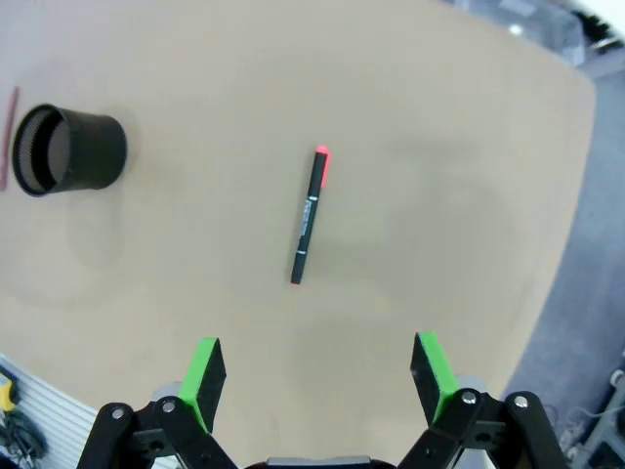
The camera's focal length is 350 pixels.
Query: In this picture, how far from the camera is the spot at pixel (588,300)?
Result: 1271 mm
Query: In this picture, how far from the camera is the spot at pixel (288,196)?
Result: 333 mm
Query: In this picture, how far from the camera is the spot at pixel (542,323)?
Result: 1295 mm
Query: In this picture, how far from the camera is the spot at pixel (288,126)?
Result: 321 mm
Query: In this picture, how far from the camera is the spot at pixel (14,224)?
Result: 351 mm
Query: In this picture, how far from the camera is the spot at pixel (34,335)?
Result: 380 mm
